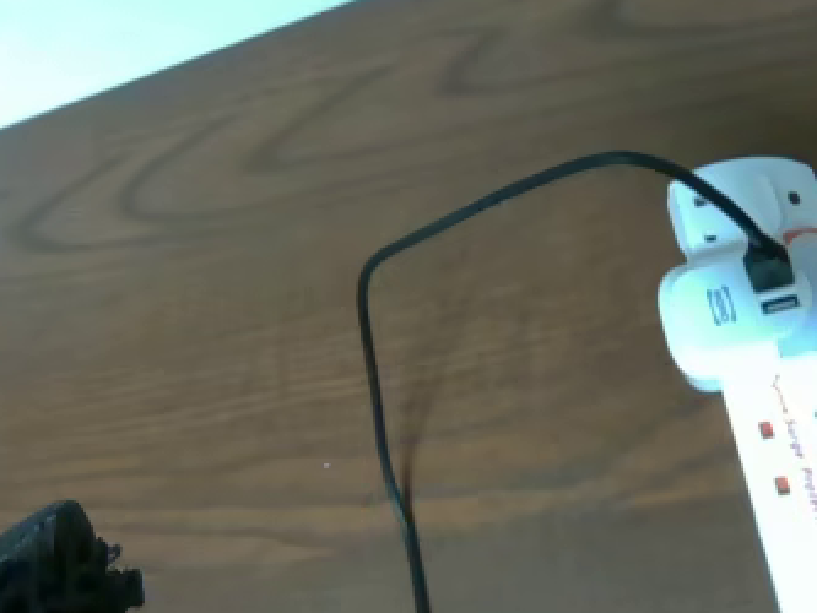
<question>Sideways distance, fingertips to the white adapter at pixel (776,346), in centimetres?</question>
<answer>Right 11.6 centimetres</answer>
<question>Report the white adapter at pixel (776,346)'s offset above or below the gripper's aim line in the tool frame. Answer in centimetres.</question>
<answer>Down 8.9 centimetres</answer>
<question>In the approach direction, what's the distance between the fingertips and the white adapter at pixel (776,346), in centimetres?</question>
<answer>~19.3 centimetres</answer>
